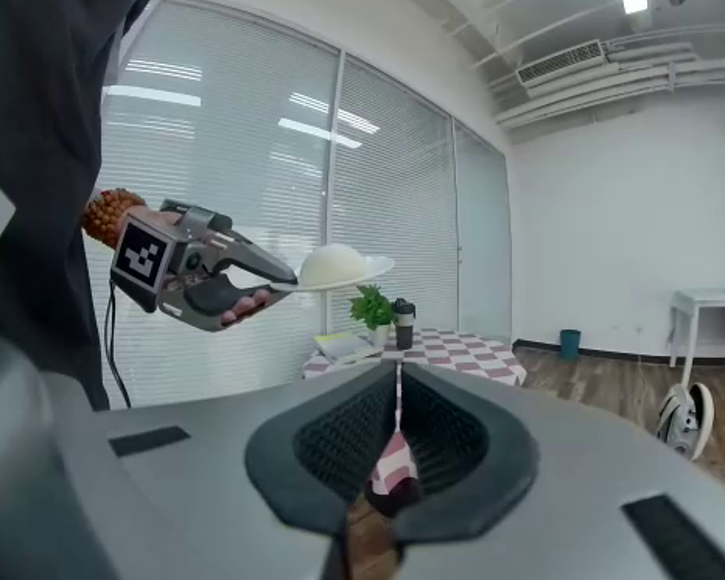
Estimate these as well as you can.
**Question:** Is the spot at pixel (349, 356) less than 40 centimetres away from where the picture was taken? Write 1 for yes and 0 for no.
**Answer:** 0

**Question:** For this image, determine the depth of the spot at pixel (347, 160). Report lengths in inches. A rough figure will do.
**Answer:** 46 inches.

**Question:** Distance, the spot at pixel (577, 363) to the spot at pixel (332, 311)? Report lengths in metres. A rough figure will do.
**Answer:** 2.52 metres.

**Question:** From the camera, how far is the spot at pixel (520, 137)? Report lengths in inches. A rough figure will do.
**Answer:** 85 inches.

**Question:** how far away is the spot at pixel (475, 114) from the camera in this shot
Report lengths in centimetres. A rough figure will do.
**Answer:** 183 centimetres.

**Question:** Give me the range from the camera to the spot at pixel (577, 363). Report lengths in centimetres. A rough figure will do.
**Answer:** 183 centimetres.

